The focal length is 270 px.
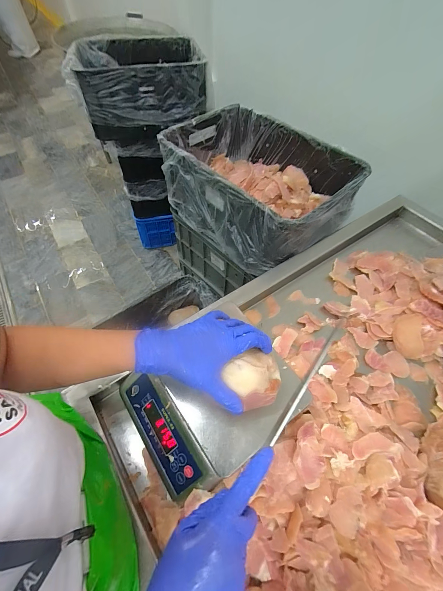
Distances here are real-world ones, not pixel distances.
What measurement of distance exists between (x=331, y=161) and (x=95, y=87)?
3.061 feet

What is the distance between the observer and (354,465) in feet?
1.321

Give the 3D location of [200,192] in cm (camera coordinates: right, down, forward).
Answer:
(-5.9, -28.8, 74.3)

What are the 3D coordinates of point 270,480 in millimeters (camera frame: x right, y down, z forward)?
(70, 262, 377)

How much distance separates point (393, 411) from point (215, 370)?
1.341 feet

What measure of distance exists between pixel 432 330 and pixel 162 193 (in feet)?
4.486

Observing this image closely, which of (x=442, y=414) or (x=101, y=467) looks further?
(x=442, y=414)

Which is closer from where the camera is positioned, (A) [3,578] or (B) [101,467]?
(A) [3,578]

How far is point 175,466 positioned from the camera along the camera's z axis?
1.340 feet

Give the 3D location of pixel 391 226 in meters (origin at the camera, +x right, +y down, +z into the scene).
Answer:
(0.520, -0.212, 0.813)

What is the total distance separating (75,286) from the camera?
169.5cm

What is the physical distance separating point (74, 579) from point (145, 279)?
1.541 metres

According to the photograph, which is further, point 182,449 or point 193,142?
point 193,142

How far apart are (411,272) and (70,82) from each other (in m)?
1.417

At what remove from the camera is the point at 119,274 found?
169.2cm

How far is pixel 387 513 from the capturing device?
0.383 meters

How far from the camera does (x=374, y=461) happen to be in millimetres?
408

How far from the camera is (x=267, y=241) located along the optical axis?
636 mm

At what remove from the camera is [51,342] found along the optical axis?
0.325m

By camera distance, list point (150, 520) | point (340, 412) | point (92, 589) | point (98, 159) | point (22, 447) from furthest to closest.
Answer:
point (98, 159) > point (340, 412) > point (150, 520) > point (92, 589) > point (22, 447)

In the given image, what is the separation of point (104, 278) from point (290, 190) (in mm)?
1313

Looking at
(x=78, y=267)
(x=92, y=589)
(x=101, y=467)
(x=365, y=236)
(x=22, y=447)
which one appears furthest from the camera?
(x=78, y=267)

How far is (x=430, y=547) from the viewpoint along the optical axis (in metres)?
0.370
